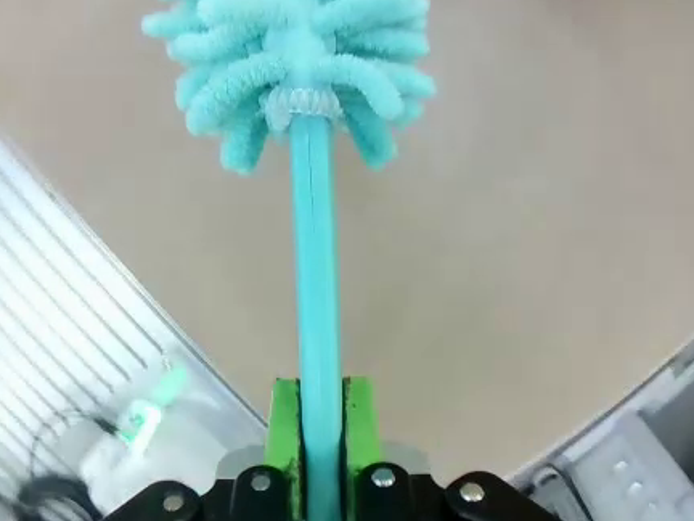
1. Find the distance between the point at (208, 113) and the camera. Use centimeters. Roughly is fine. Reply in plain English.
Close to 13 cm.
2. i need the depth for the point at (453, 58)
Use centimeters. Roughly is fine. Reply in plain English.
About 43 cm.
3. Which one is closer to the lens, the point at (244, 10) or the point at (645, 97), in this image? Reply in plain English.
The point at (244, 10), I think.
